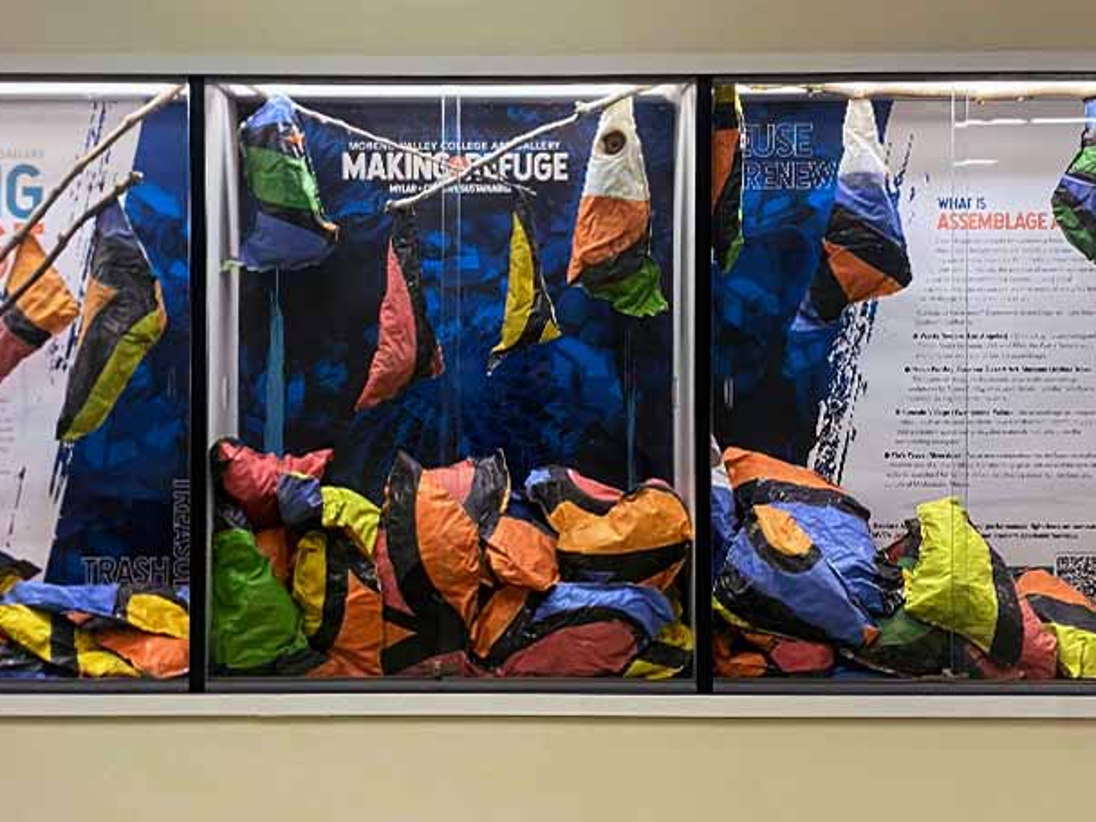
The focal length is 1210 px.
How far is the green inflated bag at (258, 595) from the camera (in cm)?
296.7
